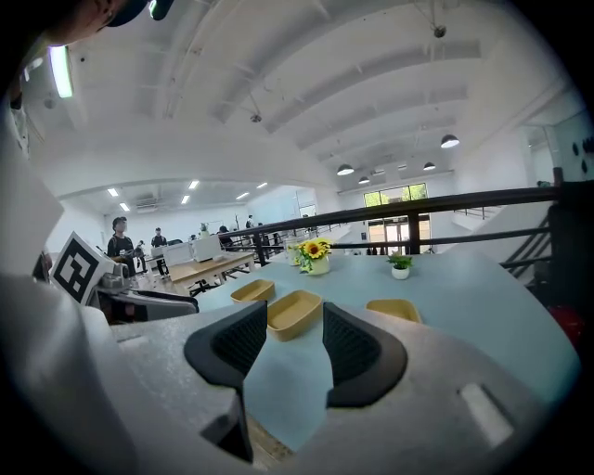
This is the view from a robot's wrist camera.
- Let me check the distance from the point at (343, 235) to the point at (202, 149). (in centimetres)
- The distance is about 586.9 centimetres.
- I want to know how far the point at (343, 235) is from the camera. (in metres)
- The point at (343, 235) sits about 6.089 metres away.
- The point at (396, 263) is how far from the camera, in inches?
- Approximately 17.0 inches.
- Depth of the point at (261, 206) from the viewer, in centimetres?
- 590.0 centimetres or so.
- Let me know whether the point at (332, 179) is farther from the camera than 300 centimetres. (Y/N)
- Y
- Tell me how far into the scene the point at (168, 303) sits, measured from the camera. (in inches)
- 5.0 inches, roughly.
